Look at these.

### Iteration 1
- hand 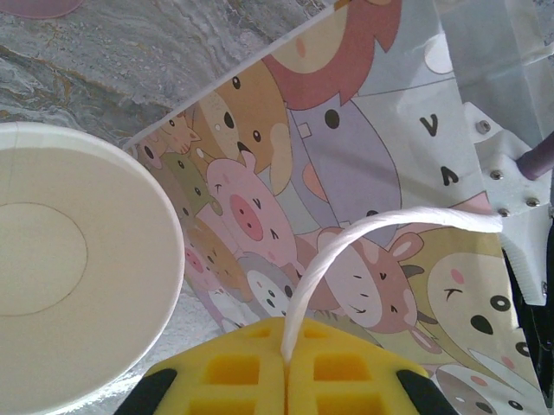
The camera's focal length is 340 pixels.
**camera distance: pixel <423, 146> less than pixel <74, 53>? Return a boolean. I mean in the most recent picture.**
True


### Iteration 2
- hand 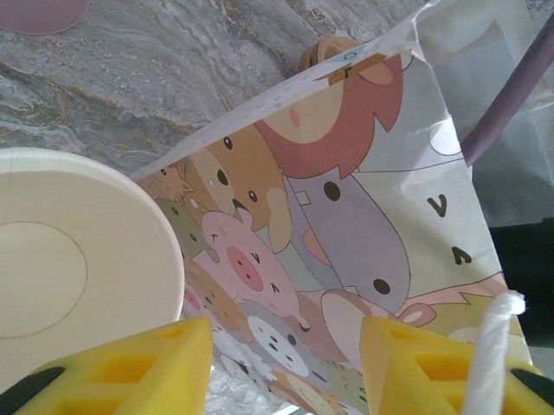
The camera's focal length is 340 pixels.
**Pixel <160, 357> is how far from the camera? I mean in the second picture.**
About 6.8 cm

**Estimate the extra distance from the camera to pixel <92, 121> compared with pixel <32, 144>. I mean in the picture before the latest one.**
About 16.7 cm

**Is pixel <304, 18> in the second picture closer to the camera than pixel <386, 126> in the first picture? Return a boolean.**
False

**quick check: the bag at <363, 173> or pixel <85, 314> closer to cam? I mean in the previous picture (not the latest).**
The bag at <363, 173>

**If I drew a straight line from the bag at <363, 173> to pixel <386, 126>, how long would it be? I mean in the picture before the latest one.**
About 1.9 cm

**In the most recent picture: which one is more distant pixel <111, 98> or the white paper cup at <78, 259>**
Pixel <111, 98>

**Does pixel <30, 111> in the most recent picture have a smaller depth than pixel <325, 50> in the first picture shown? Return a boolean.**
False

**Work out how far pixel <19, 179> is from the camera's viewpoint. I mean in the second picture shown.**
About 11.6 cm

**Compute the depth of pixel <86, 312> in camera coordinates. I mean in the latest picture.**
About 18.5 cm

